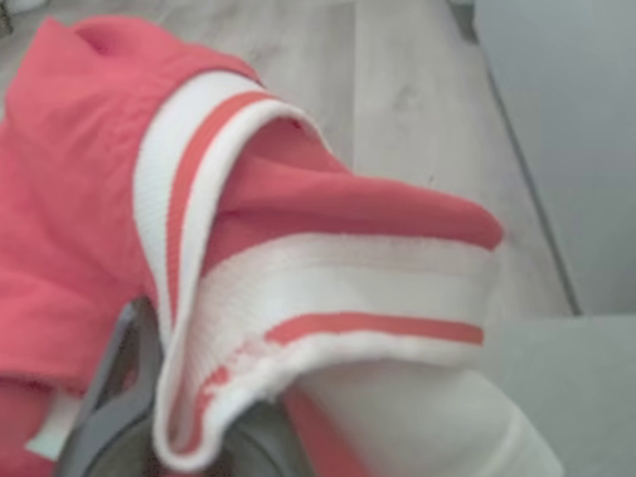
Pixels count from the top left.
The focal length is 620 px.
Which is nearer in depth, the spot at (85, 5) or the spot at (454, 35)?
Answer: the spot at (454, 35)
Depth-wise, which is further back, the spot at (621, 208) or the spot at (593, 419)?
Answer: the spot at (621, 208)
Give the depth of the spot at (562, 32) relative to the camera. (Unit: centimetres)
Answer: about 88.9 centimetres
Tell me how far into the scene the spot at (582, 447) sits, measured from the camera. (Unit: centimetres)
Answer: about 28.9 centimetres
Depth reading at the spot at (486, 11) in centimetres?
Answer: about 133.2 centimetres
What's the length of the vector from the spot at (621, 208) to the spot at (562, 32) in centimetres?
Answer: about 34.3 centimetres
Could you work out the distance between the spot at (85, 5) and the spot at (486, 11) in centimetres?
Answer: about 208.2 centimetres
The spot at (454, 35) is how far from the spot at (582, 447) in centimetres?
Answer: about 167.0 centimetres
